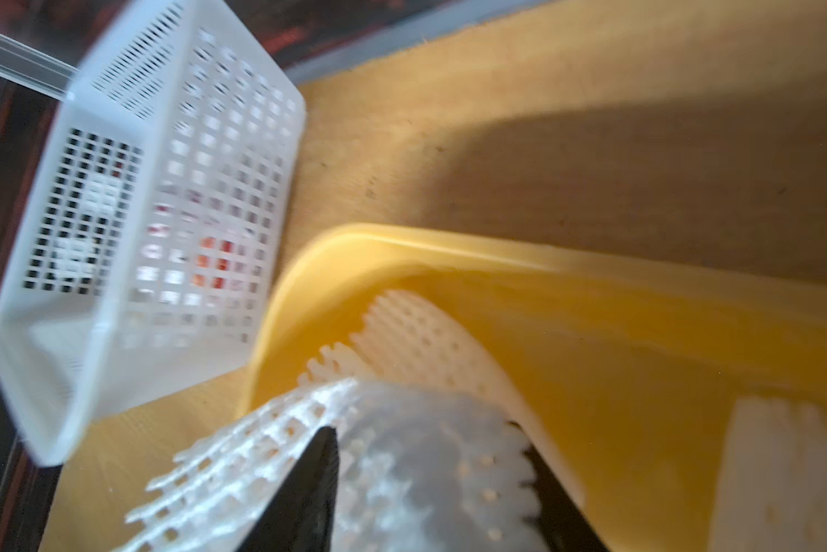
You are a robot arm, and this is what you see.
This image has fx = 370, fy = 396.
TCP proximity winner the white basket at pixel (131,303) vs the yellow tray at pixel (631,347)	The yellow tray
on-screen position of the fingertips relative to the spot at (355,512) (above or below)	Above
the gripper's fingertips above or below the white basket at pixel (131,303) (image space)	Below
